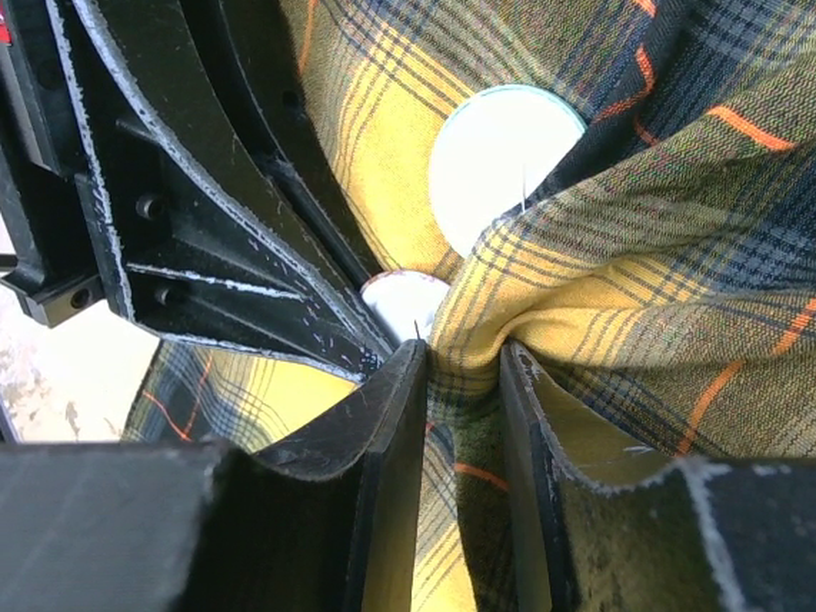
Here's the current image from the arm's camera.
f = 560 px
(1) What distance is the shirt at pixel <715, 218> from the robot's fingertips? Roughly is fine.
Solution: 71 mm
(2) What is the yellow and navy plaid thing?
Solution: A piece of cloth
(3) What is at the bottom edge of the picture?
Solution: Dark gripper jaws are at the bottom edge.
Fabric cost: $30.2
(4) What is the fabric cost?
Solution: The fabric cost is $30.2.
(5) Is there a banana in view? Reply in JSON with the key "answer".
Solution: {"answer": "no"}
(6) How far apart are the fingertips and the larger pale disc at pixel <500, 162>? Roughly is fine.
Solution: 50 mm
